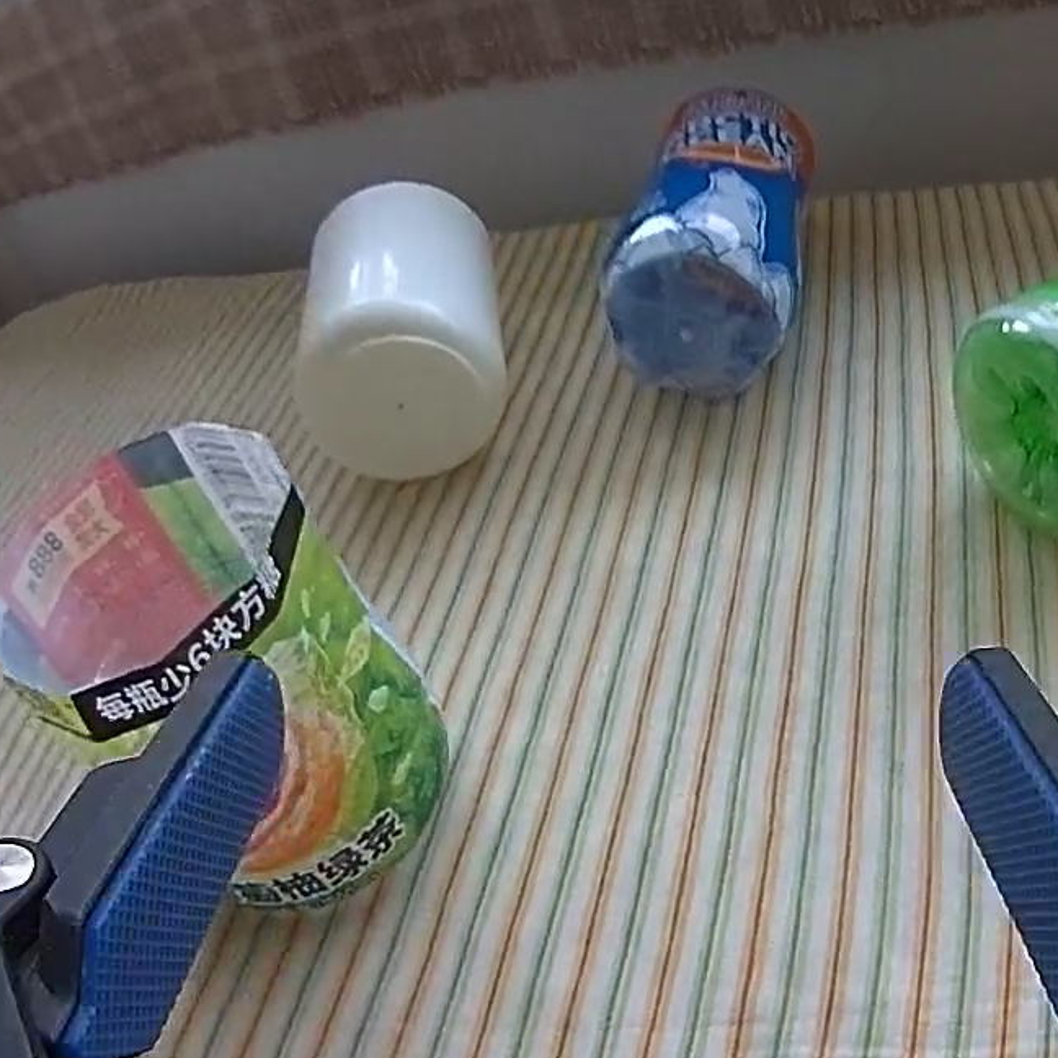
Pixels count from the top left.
Q: What gripper opening do I need for the cup at (399, 348)?
A. 6.5 cm B. 11.1 cm
A: A
Q: Please give distance of the cup at (399, 348) from the striped cloth at (689, 1057).
A. 21.2 cm B. 12.5 cm
A: A
